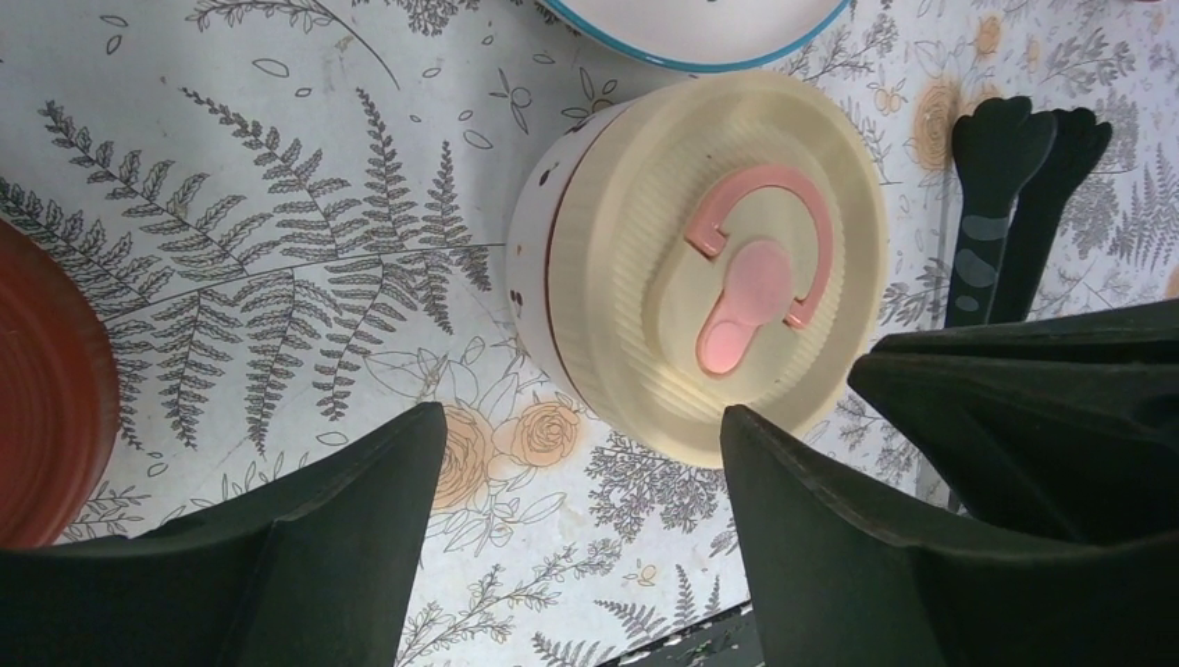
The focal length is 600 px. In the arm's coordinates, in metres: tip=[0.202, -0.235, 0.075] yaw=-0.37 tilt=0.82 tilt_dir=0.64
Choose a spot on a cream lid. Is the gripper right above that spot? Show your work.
Cream lid: pixel (718, 250)
Spot straight below the gripper: (486, 358)
Gap right in the picture: about 0.044 m
Gap up in the picture: about 0.039 m
Picture right, in the arm's axes = (cos(yaw), sin(yaw)) = (cos(-0.37), sin(-0.37)) = (0.932, -0.362)
Picture up, in the arm's axes = (-sin(yaw), cos(yaw)) = (0.362, 0.932)
Move = gap right * picture right + gap up * picture up = 0.044 * (0.932, -0.362) + 0.039 * (0.362, 0.932) = (0.055, 0.020) m
New position = tip + move = (0.202, -0.235) + (0.055, 0.020) = (0.257, -0.215) m
Length of the move = sqrt(0.055^2 + 0.020^2) = 0.059 m
Lined up (within 0.02 m)? 0.059 >= 0.02, so no
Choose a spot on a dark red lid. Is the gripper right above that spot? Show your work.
Dark red lid: pixel (59, 378)
Spot straight below the gripper: (486, 358)
Gap right in the picture: about -0.111 m
Gap up in the picture: about 0.012 m (measured parallel to the ground, though from here the point appears below the landing spot)
Picture right, in the arm's axes = (cos(yaw), sin(yaw)) = (cos(-0.37), sin(-0.37)) = (0.932, -0.362)
Picture up, in the arm's axes = (-sin(yaw), cos(yaw)) = (0.362, 0.932)
Move = gap right * picture right + gap up * picture up = -0.111 * (0.932, -0.362) + 0.012 * (0.362, 0.932) = (-0.099, 0.051) m
New position = tip + move = (0.202, -0.235) + (-0.099, 0.051) = (0.103, -0.184) m
Length of the move = sqrt((-0.099)^2 + 0.051^2) = 0.111 m
Lined up (within 0.02 m)? 0.111 >= 0.02, so no
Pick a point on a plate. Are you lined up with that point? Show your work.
Plate: pixel (694, 35)
Spot straight below the gripper: (486, 358)
Gap right in the picture: about 0.074 m
Gap up in the picture: about 0.111 m
Picture right, in the arm's axes = (cos(yaw), sin(yaw)) = (cos(-0.37), sin(-0.37)) = (0.932, -0.362)
Picture up, in the arm's axes = (-sin(yaw), cos(yaw)) = (0.362, 0.932)
Move = gap right * picture right + gap up * picture up = 0.074 * (0.932, -0.362) + 0.111 * (0.362, 0.932) = (0.109, 0.077) m
New position = tip + move = (0.202, -0.235) + (0.109, 0.077) = (0.311, -0.158) m
Length of the move = sqrt(0.109^2 + 0.077^2) = 0.133 m
Lined up (within 0.02 m)? 0.133 >= 0.02, so no
